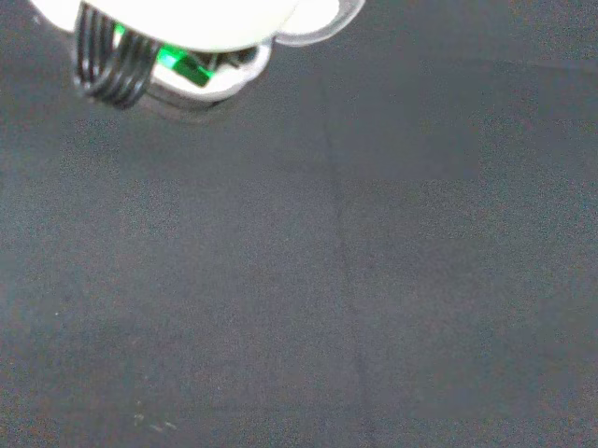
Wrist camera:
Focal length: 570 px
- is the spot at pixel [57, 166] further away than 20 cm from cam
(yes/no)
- Yes
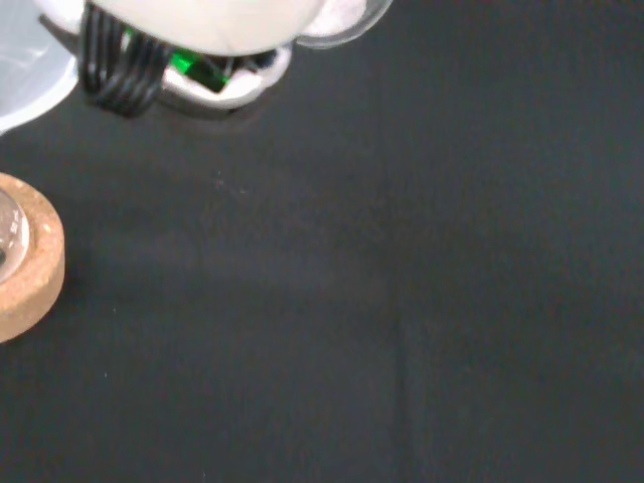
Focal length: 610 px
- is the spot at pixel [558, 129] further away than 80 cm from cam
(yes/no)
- No
